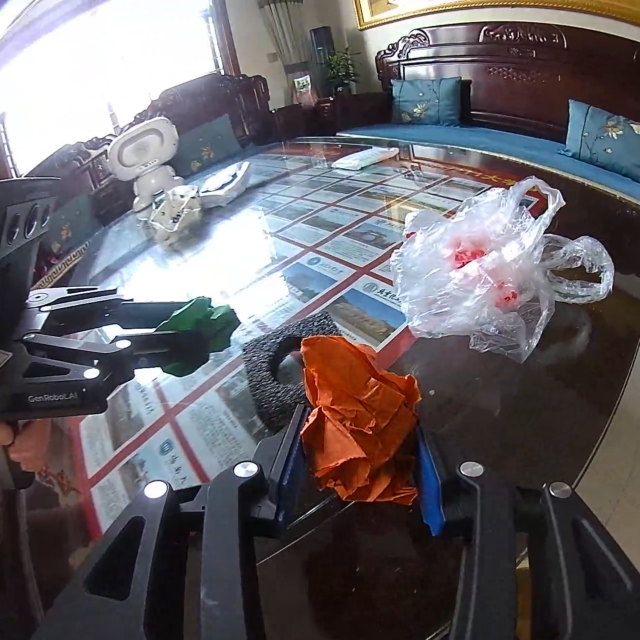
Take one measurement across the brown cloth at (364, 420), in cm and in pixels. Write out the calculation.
True size ≈ 3.6 cm
Edge pixels: (308, 418), (415, 422)
Apparent size = √((415 - 308)² + (422 - 418)²) = 107 px
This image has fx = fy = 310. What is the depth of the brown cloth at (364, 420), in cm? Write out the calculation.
Depth = focal length · true size / apparent size = 310 · 3.6 / 107 = 10.4 cm
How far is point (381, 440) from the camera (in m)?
0.10
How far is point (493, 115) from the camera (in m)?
1.19
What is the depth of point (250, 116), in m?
1.69
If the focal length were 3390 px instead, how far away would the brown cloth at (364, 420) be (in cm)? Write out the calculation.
Depth = focal length · true size / apparent size = 3390 · 3.6 / 107 = 114.1 cm
